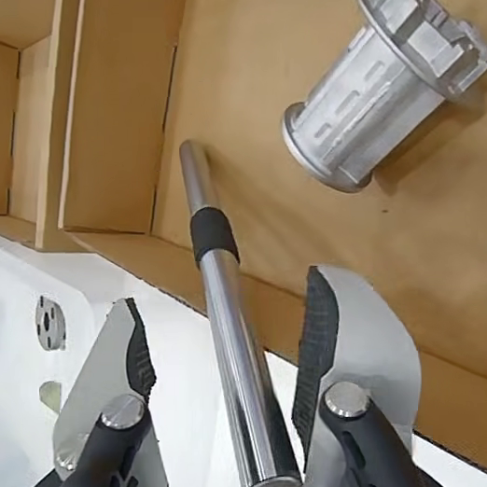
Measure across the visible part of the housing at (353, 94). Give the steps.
Actual size ≈ 6.9 cm
Edge pixels: (292, 154), (444, 7)
Apparent size = √((444 - 292)² + (154 - 7)²) = 211 px
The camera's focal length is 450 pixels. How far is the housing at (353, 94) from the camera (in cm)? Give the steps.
Depth = focal length × actual size / apparent size = 450 × 6.9 / 211 = 14.7 cm
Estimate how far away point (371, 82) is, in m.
0.144
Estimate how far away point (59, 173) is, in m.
0.299
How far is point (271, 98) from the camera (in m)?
0.239
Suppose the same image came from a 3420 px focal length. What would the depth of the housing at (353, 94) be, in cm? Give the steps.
Depth = focal length × actual size / apparent size = 3420 × 6.9 / 211 = 111.8 cm
